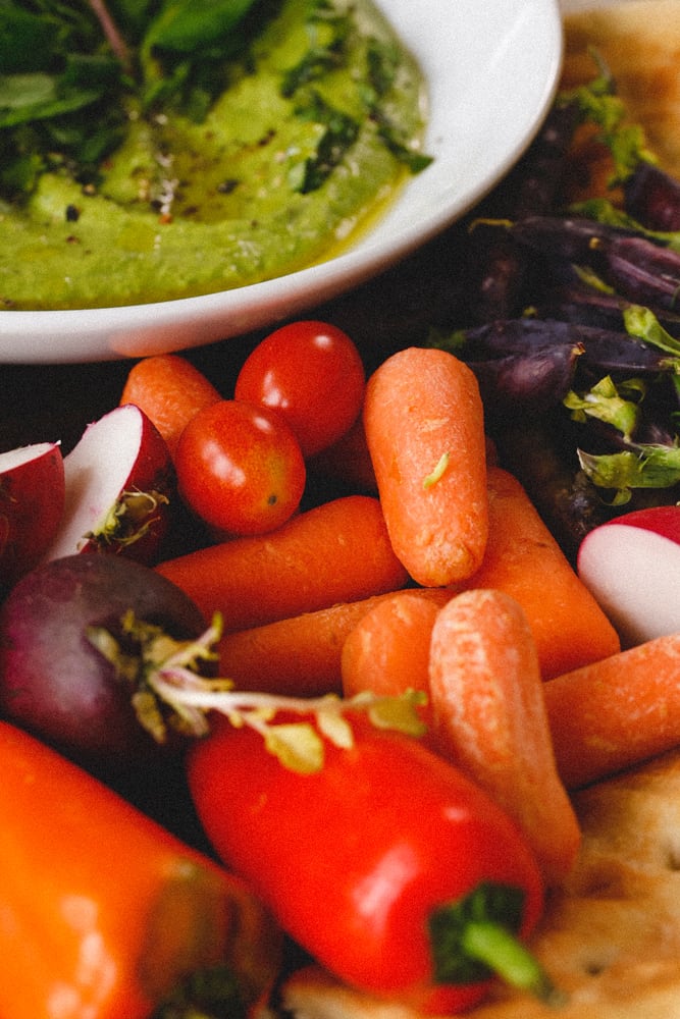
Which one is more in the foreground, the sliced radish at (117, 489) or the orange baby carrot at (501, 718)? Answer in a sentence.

Between the sliced radish at (117, 489) and the orange baby carrot at (501, 718), the one that comes first in depth is the orange baby carrot.

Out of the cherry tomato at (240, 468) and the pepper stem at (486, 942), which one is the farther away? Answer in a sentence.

Seen from the camera, of the cherry tomato at (240, 468) and the pepper stem at (486, 942) the further one is the cherry tomato.

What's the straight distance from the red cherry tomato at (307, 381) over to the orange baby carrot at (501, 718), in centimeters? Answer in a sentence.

The real-world distance between the red cherry tomato at (307, 381) and the orange baby carrot at (501, 718) is approximately 8.5 centimeters.

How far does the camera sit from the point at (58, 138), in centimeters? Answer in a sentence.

The point at (58, 138) appears at a camera distance of 33.4 centimeters.

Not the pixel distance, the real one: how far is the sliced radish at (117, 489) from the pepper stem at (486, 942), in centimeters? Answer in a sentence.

The 3D distance between the sliced radish at (117, 489) and the pepper stem at (486, 942) comes to 10.8 centimeters.

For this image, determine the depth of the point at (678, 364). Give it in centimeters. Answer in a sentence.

In this image, the depth of the point at (678, 364) is roughly 25.2 centimeters.

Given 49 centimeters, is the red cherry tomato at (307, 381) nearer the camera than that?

yes

